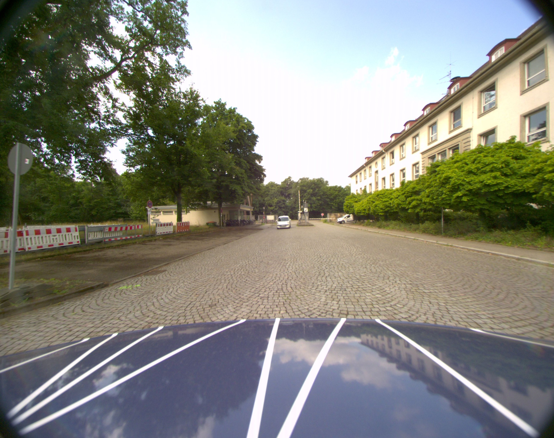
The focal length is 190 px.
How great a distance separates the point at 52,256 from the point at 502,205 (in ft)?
68.6

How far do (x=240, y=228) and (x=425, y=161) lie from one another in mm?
24128

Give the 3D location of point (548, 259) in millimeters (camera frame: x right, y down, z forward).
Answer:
(9235, 1315, 6637)

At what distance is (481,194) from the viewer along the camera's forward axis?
9.30 m

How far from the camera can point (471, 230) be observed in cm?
1185

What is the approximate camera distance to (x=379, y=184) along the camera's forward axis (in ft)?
113

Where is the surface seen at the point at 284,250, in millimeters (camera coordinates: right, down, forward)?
(340, 1482, 9801)

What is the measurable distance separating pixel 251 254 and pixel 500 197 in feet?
38.4

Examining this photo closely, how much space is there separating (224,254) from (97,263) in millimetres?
4903

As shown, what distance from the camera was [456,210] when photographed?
35.5 ft

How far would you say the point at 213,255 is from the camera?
369 inches

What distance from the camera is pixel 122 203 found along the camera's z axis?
2513 inches

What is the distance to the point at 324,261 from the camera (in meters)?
7.39

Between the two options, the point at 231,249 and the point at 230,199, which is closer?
the point at 231,249

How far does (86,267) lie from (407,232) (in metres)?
20.4

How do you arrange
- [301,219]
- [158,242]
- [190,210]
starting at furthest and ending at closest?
[301,219] > [190,210] > [158,242]

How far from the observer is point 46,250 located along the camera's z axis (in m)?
9.04

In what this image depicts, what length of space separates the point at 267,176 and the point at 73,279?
89.0ft

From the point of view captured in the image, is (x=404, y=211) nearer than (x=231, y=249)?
No

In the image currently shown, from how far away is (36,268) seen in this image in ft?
23.2

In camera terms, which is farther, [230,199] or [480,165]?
[230,199]

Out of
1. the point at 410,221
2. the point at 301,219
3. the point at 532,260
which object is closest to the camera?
the point at 532,260

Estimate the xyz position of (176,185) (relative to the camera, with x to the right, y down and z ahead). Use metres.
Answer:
(-10.25, -3.60, 19.60)
